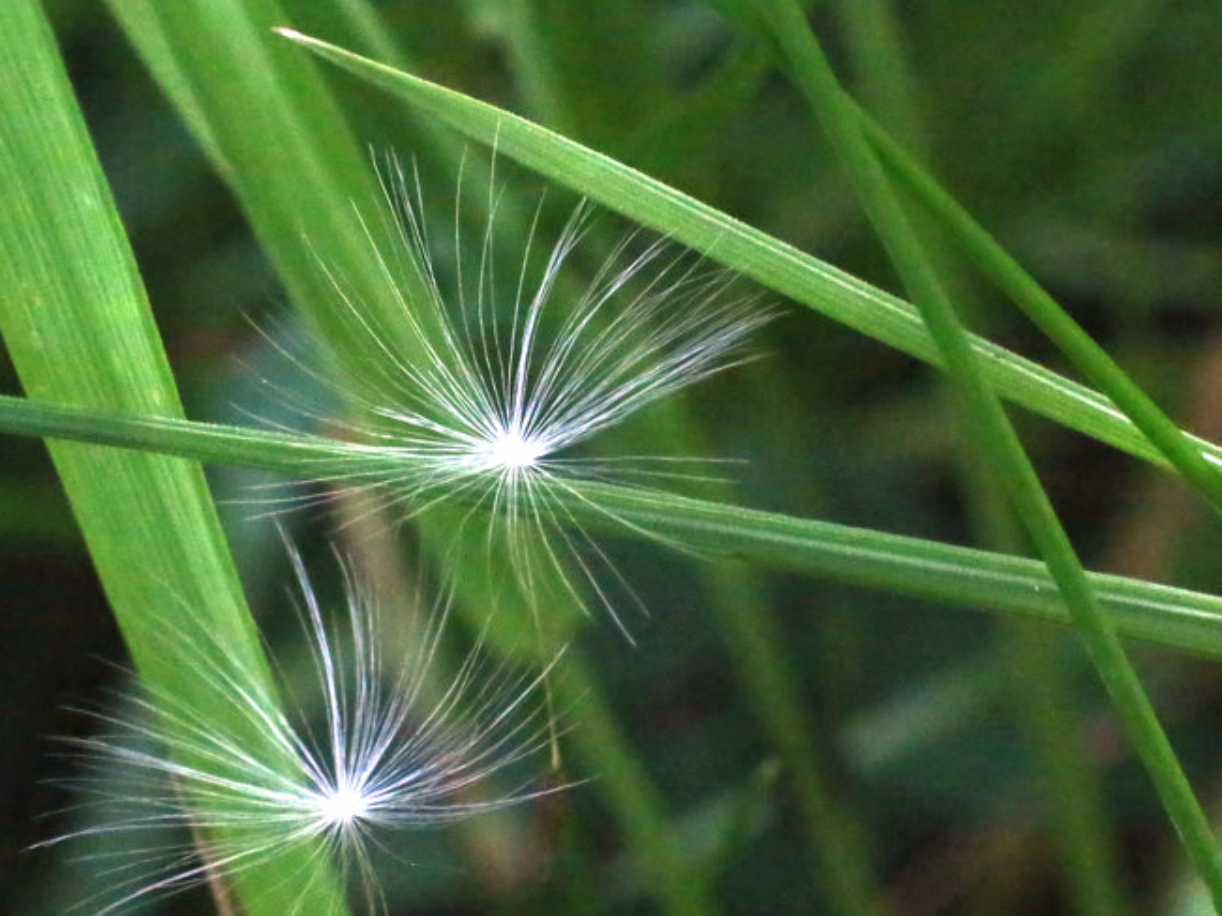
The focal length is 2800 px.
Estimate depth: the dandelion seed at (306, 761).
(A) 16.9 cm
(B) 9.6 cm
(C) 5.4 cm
(B)
